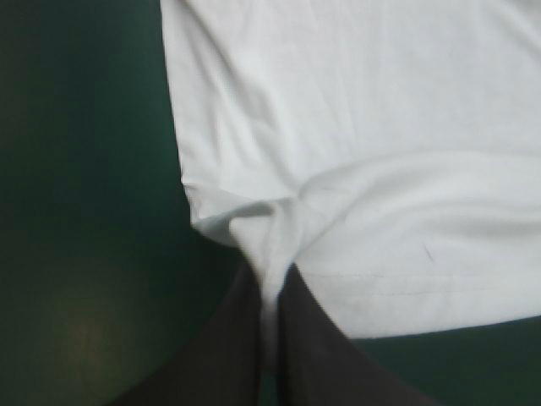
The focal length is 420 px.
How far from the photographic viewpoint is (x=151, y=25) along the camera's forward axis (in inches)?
10.72

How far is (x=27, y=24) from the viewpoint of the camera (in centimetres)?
26.9

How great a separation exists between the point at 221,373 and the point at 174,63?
0.23 m

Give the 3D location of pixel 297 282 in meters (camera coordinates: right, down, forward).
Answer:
(0.007, 0.025, 0.102)

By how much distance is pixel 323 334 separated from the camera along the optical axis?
0.264ft

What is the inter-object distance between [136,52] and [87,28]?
3.5cm

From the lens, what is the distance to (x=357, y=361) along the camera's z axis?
72 mm

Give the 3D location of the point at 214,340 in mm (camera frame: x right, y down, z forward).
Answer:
(-10, 30, 78)

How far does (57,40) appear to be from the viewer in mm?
269

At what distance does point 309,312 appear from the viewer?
8.9 centimetres

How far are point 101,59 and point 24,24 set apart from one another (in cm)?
5.3

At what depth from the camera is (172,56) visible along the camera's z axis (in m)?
0.27

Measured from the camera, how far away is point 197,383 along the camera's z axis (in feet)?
0.21

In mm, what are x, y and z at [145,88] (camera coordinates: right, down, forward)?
(-78, -60, 270)

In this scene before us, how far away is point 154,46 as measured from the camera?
0.27 metres

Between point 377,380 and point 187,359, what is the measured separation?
0.03m
